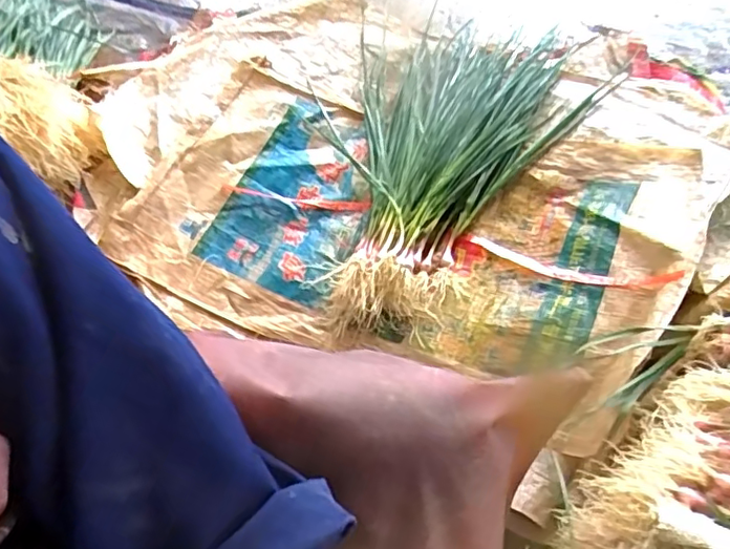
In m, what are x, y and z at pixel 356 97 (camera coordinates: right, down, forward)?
(-0.015, -0.299, 1.003)

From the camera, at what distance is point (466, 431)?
1.121 ft

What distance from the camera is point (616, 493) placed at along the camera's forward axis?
0.533m

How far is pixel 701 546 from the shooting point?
18.26 inches

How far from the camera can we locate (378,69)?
1.018 metres

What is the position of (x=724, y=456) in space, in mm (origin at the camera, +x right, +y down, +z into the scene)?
(322, 162, 532)

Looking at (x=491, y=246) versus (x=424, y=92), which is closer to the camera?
(x=491, y=246)

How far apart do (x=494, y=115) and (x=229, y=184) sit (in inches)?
16.55

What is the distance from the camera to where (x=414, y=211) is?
2.779ft

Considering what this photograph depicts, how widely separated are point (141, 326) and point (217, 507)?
0.098m

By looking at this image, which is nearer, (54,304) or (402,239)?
(54,304)

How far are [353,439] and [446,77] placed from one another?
31.98 inches

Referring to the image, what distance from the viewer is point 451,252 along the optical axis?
85.8cm

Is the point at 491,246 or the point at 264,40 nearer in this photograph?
the point at 491,246

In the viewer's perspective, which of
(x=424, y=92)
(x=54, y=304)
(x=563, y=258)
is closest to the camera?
(x=54, y=304)

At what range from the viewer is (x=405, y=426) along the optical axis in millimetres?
344

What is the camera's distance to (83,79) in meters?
1.010

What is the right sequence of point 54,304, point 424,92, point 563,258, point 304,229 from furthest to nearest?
point 424,92
point 304,229
point 563,258
point 54,304

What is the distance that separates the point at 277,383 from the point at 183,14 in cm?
104.3

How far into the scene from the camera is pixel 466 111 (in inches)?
37.33

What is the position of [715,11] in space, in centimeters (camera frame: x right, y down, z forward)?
(72.7, -54.5, 123.2)

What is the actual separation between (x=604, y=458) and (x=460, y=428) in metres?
0.310

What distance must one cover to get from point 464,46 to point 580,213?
40.0 cm
